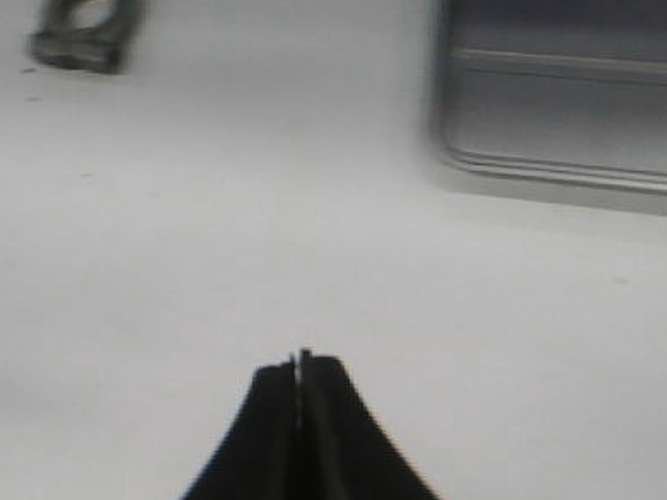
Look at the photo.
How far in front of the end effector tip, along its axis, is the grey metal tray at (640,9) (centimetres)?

24.1 cm

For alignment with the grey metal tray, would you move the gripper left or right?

right

